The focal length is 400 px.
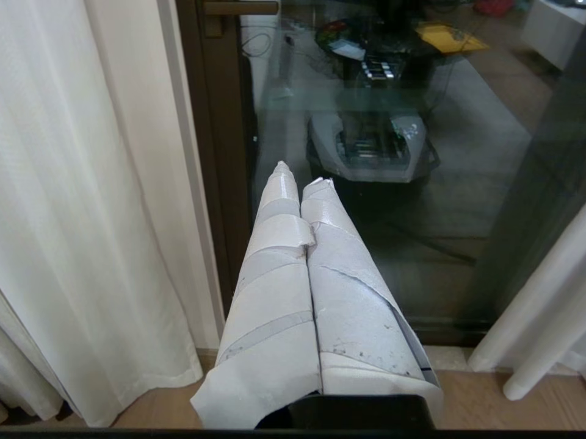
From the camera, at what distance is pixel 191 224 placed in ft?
2.88

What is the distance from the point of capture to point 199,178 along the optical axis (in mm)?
878

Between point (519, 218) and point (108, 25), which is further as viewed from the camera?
point (519, 218)

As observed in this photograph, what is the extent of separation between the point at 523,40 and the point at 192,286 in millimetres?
882

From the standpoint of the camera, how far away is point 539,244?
3.467ft

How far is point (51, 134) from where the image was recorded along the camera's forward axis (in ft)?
1.98

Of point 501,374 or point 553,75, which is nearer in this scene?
point 553,75

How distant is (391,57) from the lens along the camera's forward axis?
0.75 metres

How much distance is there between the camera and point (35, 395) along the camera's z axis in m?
0.98

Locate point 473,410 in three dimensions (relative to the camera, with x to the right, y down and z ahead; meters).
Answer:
(0.530, 0.561, 1.184)

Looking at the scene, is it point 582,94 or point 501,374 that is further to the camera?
point 501,374

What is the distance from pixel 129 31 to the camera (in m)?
0.61

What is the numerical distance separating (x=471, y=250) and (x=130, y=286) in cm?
87.0

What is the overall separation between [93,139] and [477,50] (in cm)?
69.3

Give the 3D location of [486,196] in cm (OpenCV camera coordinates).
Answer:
(45.4, -5.5, 96.3)

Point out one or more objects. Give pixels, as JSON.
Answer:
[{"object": "handle", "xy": [240, 8]}]

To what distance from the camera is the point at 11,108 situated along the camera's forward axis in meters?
0.56

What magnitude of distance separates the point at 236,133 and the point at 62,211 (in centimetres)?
36.9
